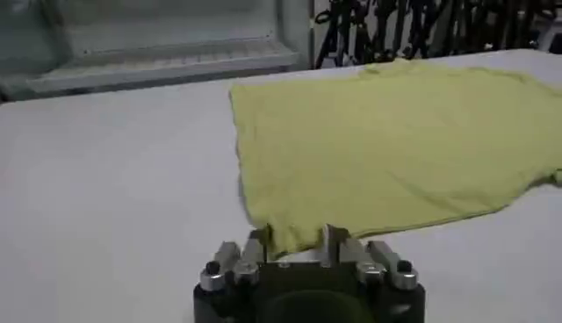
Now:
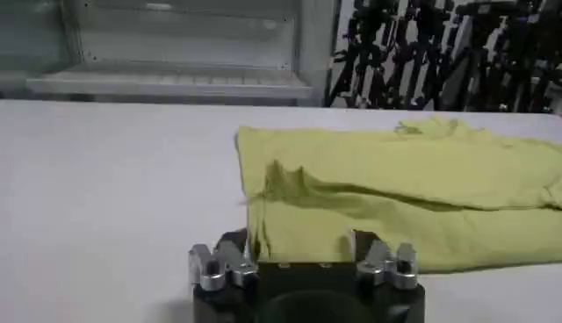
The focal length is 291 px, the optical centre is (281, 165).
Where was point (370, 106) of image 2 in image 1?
[356, 63]
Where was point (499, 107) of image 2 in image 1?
[484, 47]
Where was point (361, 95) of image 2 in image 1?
[347, 53]
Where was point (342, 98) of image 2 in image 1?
[330, 59]
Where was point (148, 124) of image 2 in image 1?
[150, 104]
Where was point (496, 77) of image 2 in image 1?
[482, 17]
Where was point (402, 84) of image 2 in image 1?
[387, 37]
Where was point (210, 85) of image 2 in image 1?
[200, 63]
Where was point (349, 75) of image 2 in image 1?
[335, 36]
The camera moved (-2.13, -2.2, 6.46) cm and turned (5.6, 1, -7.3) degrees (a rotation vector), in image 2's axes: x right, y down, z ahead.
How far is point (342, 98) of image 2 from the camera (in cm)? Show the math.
Same point in image 1: (330, 59)
Lens distortion: small
Without the rotation = (330, 59) rotated by (-5.6, -1, 7.3) degrees = (334, 97)
Disparity in x = 334 − 342 = -8 px, too small to triangulate
Depth by eye ≈ 139.8 cm
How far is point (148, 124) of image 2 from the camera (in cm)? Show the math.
Same point in image 1: (150, 104)
Lens distortion: small
Without the rotation = (150, 104) rotated by (-5.6, -1, 7.3) degrees = (153, 117)
Disparity in y = 117 − 124 = -7 px, too small to triangulate
Depth by eye ≈ 44.0 cm
